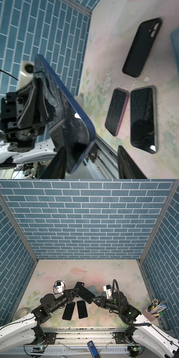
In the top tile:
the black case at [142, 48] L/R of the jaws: right
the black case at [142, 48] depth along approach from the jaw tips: 26.0 cm
